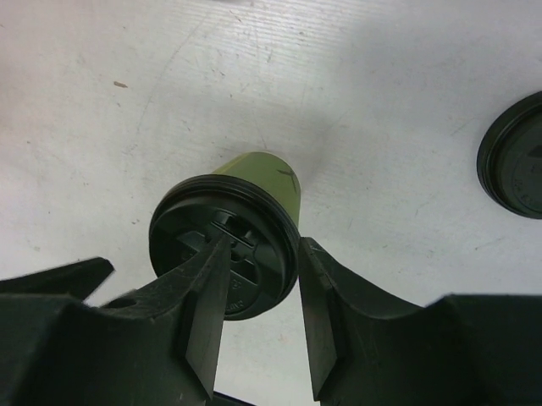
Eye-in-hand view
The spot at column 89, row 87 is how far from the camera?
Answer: Approximately 28.2 cm
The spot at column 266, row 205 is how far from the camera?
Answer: Approximately 16.9 cm
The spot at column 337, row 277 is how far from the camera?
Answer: Approximately 9.4 cm
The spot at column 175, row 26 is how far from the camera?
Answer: Approximately 24.7 cm
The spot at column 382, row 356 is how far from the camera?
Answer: Approximately 5.2 cm
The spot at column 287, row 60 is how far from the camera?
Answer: Approximately 24.0 cm
